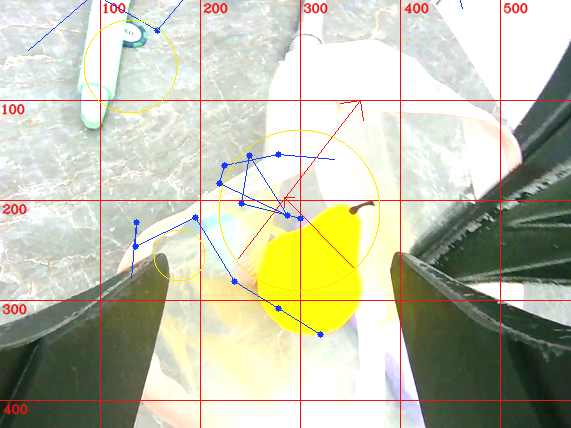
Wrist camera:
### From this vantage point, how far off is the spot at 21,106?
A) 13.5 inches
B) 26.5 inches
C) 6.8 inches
A

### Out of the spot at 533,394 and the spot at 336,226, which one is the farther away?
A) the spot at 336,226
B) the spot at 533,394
A

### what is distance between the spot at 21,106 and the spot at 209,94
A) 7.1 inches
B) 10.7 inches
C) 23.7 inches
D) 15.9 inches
A

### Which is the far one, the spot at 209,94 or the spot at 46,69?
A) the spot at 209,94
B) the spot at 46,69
A

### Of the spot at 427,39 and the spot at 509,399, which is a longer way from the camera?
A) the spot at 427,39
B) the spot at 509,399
A

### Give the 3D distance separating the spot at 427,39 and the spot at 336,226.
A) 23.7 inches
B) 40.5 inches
A

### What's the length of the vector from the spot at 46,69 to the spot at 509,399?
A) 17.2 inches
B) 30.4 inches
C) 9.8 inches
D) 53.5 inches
A

